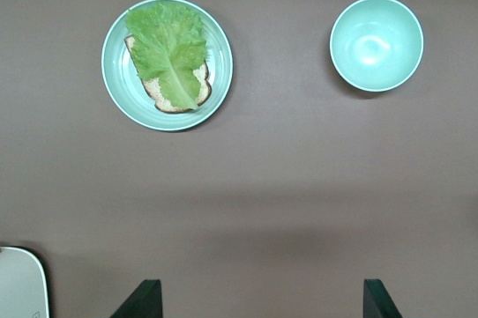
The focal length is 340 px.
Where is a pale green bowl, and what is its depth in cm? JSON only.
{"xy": [377, 44], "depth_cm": 53.2}
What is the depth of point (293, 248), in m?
0.57
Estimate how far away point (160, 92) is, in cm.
52.5
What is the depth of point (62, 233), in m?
0.57
